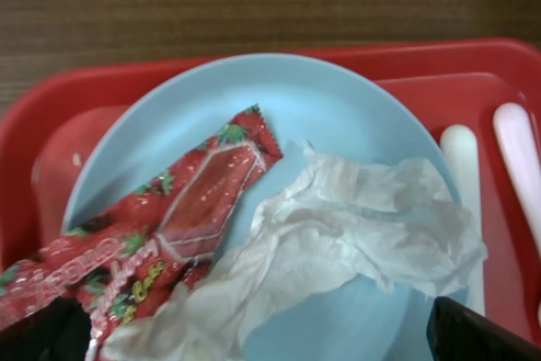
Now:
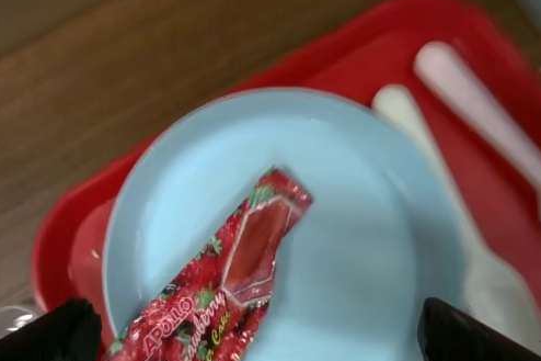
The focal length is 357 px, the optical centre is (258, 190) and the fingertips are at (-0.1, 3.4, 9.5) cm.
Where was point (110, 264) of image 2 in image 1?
[87, 179]
